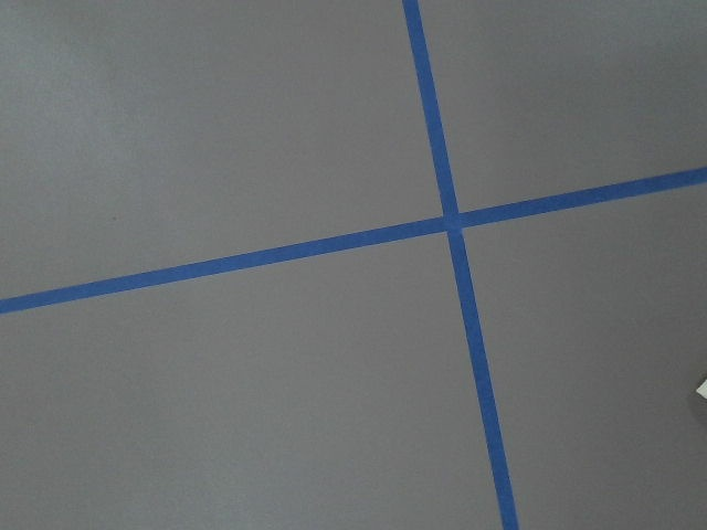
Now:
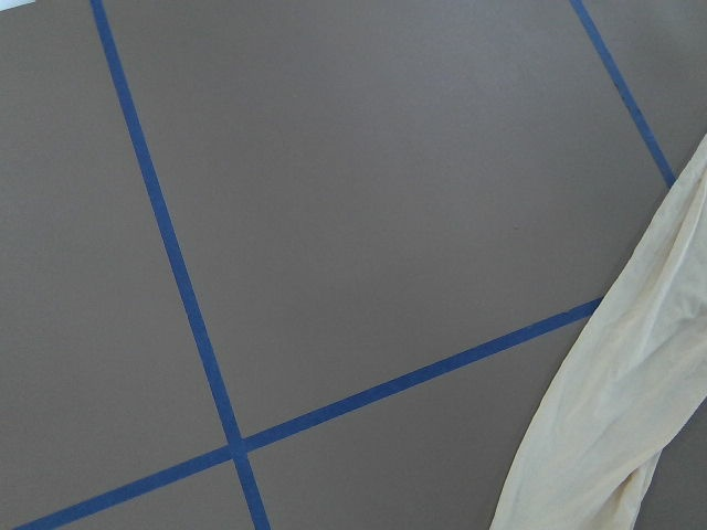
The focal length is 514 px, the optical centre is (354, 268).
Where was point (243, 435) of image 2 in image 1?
[460, 210]
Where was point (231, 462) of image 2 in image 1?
[444, 234]
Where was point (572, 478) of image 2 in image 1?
out of view
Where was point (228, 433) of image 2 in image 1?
[444, 205]
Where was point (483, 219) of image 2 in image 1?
out of view
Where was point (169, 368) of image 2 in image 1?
[392, 128]
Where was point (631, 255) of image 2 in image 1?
out of view
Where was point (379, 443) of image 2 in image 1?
[608, 244]
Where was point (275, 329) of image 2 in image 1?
[511, 104]
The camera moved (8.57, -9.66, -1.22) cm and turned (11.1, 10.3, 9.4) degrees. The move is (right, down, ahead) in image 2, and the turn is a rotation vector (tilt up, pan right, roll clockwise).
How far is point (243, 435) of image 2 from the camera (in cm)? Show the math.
In image 1: (460, 210)
Lens distortion: small
Corrected for the turn = (460, 210) rotated by (-11.1, -10.3, -9.4) degrees = (363, 301)
Shift in y = 301 − 435 = -134 px
Pixels from centre = 301 − 268 = 33 px
Depth = (focal length × move down − pixels from centre × move ahead) / shift = (514 × (-9.66) − 33 × (-1.22)) / (-134) = (-4965.24 − (-40.26)) / (-134) = -4924.98 / (-134) = 36.8 cm
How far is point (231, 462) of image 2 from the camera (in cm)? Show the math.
In image 1: (444, 234)
Lens distortion: small
Corrected for the turn = (444, 234) rotated by (-11.1, -10.3, -9.4) degrees = (352, 327)
Shift in y = 327 − 462 = -135 px
Pixels from centre = 327 − 268 = 59 px
Depth = (focal length × move down − pixels from centre × move ahead) / shift = (514 × (-9.66) − 59 × (-1.22)) / (-135) = (-4965.24 − (-71.98)) / (-135) = -4893.26 / (-135) = 36.2 cm
